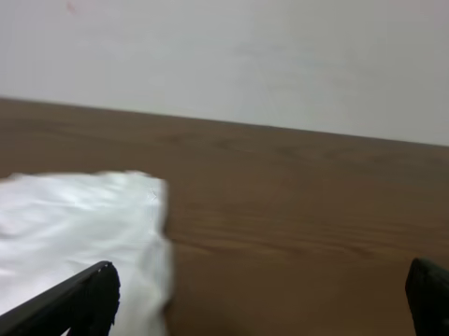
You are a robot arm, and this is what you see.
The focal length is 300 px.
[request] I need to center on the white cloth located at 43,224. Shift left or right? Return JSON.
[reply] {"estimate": "left"}
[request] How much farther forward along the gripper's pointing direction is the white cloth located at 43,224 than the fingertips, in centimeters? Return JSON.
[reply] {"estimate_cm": 14.1}
